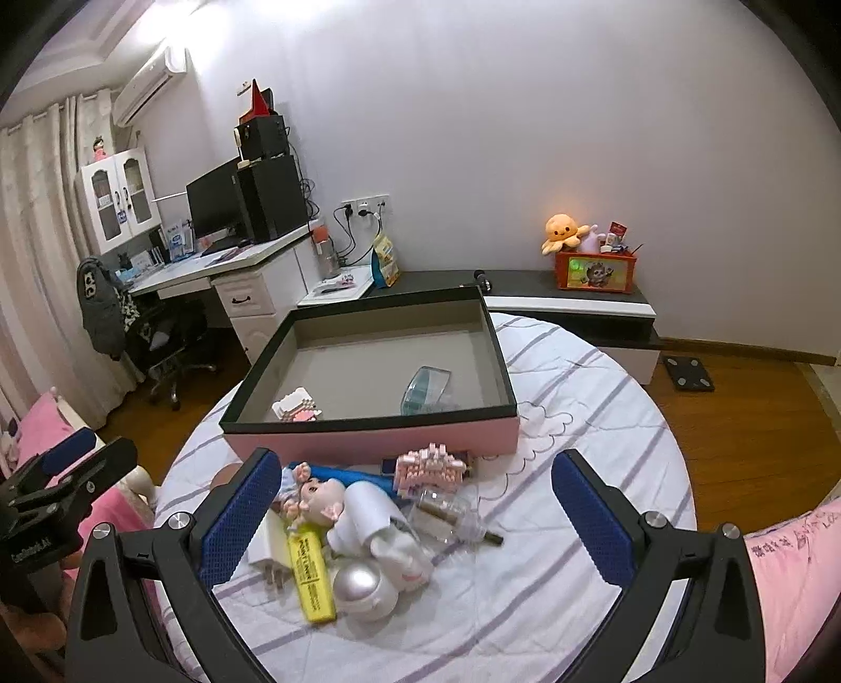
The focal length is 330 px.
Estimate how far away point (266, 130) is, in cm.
103.7
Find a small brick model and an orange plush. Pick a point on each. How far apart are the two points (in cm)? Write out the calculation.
Small brick model: at (430, 465), depth ≈ 22.1 cm
Orange plush: at (562, 231), depth ≈ 107.6 cm
Difference across the image ≈ 79.0 cm
Depth difference = 107.6 - 22.1 = 85.5 cm
Straight-line distance = √(difference across the image² + depth difference²) = √(79.0² + 85.5²) = 116.4 cm
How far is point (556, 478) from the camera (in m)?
0.100
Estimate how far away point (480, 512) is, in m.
0.230
